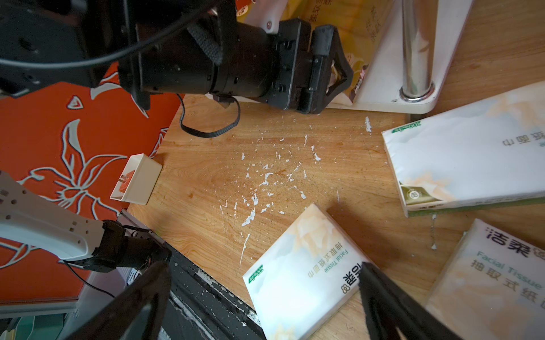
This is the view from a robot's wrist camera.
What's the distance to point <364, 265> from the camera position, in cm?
9.3
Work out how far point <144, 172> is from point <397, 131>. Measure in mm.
670
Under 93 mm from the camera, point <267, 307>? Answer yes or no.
no
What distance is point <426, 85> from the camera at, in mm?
193
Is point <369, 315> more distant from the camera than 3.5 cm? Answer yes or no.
yes
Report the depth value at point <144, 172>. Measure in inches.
24.0
